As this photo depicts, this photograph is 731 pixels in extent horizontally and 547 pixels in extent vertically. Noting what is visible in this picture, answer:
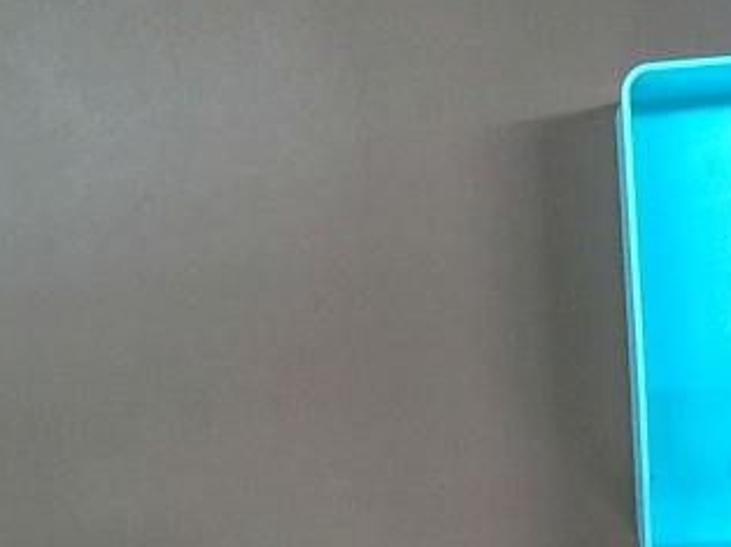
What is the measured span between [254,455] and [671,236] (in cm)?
30.9

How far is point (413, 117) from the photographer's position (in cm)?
57.4

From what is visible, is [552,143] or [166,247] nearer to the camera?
[552,143]

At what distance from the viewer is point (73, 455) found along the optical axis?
629 mm

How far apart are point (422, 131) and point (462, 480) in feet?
0.752

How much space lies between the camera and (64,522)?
2.081 ft

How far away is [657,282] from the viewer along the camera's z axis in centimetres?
55.9

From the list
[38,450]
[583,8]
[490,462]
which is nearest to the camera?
[583,8]

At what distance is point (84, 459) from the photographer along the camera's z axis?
0.628 m

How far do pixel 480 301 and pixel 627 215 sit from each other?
0.133 meters

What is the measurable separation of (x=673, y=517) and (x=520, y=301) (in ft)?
0.586

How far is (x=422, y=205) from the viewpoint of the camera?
578mm

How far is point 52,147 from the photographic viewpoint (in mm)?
610

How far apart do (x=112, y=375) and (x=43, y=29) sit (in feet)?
0.739

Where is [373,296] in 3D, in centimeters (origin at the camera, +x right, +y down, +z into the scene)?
(0.7, 1.6, 58.8)

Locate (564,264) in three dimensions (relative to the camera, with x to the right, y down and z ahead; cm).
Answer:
(12.8, -0.6, 56.8)

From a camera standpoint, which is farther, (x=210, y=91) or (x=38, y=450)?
(x=38, y=450)

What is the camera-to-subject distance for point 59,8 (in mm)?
600

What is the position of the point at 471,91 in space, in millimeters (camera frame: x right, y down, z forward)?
(67, -113, 567)

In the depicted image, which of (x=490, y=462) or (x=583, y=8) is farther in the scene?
(x=490, y=462)

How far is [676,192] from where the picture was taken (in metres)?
0.552

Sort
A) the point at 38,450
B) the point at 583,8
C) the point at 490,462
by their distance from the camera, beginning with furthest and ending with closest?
the point at 38,450
the point at 490,462
the point at 583,8

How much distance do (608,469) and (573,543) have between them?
57 mm
